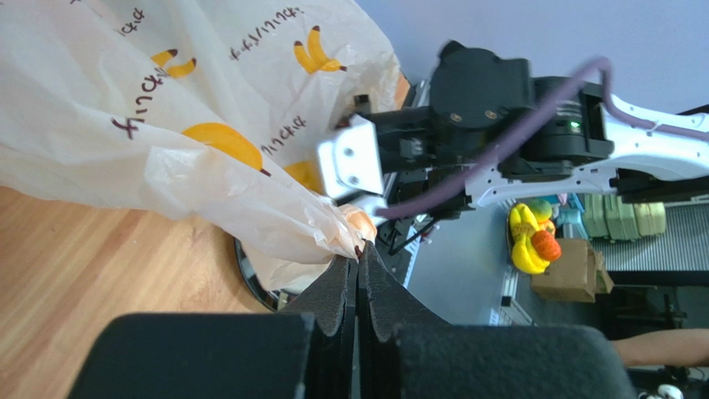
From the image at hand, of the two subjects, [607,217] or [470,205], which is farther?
[607,217]

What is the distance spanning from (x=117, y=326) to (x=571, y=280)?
11.634 feet

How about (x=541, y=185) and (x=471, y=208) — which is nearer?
(x=541, y=185)

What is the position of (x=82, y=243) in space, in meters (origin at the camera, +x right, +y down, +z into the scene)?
(-0.256, 0.038, 0.328)

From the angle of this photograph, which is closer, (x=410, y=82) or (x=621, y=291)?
(x=410, y=82)

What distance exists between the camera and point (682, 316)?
13.040ft

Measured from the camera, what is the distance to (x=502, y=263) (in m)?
0.958

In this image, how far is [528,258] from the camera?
0.919 m

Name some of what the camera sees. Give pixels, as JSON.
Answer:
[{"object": "bag", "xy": [167, 116]}]

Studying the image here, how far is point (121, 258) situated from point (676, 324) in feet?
17.718

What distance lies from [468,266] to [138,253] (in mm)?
675

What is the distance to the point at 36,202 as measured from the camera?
309mm

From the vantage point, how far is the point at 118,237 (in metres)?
0.349

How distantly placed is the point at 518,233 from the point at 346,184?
2.764 ft

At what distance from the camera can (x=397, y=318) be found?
2.98 inches

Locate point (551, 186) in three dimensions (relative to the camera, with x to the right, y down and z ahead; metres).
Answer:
(0.261, -0.022, 0.489)

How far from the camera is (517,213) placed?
3.237 feet

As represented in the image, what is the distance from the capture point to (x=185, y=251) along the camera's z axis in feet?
1.288
